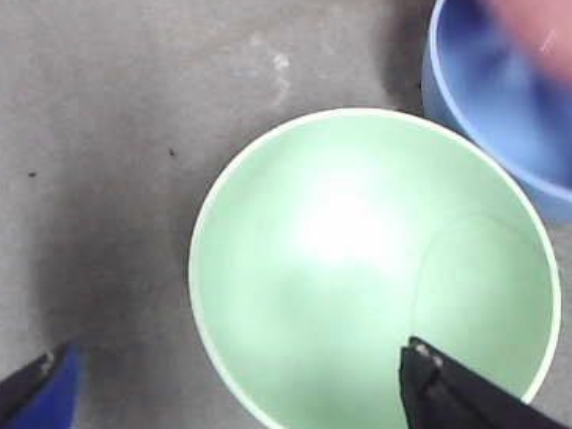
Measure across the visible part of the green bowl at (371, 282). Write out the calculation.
Real span: about 14.8 cm
Edges: (217, 370), (523, 195)
Apparent span = sqrt((523 - 217)^2 + (370 - 195)^2) = 353 px
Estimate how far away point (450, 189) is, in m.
0.33
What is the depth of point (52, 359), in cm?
12.1
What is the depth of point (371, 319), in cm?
35.1
